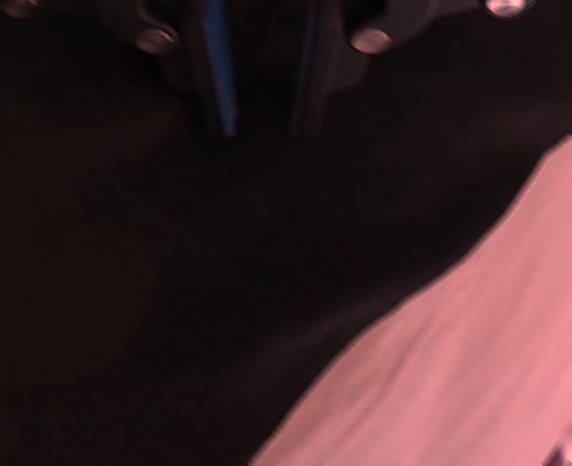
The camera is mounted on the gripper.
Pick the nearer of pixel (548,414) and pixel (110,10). That's pixel (110,10).
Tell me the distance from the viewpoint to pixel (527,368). About 0.398 meters from the camera.
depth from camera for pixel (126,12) Roughly 0.065 meters.
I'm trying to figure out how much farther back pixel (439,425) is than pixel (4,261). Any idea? Around 0.230 meters deeper.
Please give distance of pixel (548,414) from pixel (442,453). Best guess: 0.312 meters.
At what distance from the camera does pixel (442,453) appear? Approximately 0.357 meters.
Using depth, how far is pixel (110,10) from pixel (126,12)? Looks like 0.003 meters.
